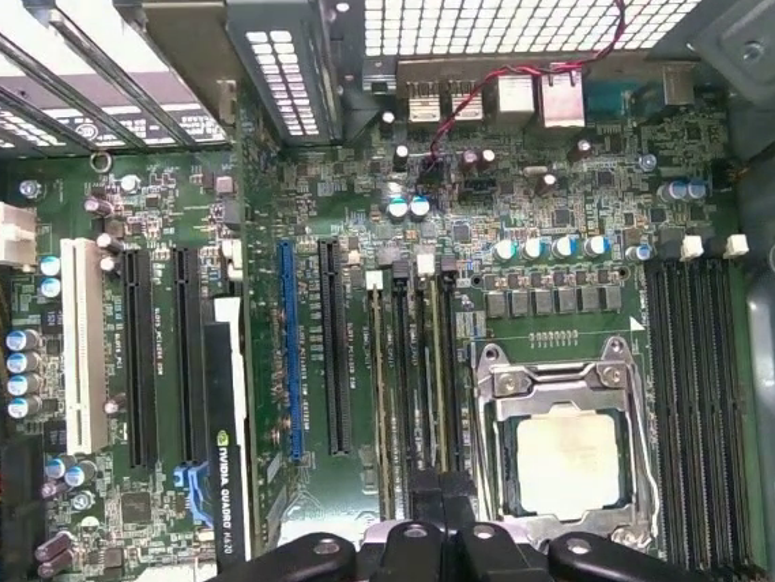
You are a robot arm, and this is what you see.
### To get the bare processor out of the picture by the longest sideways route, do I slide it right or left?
left

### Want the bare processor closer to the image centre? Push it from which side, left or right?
right

